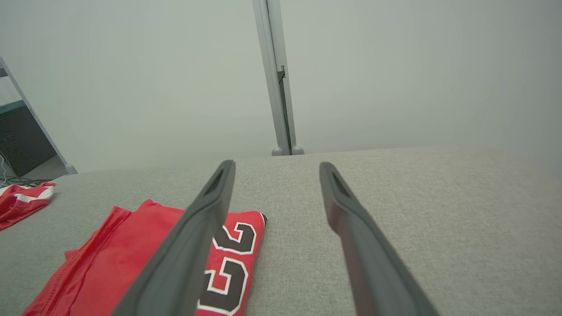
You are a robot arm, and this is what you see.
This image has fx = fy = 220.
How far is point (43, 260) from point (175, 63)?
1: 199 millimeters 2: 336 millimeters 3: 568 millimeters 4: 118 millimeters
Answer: 3
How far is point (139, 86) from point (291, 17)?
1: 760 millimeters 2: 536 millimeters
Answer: 2
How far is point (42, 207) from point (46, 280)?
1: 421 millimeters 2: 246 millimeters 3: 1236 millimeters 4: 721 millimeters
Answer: 2
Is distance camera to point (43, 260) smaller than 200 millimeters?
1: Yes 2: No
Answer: 2
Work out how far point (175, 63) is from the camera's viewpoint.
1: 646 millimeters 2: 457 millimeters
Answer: 1
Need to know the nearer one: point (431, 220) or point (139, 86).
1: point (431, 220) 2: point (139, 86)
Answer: 1
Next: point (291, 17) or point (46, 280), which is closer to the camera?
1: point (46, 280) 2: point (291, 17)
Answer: 1
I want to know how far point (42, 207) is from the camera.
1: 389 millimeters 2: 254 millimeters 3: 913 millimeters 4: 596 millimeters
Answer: 1
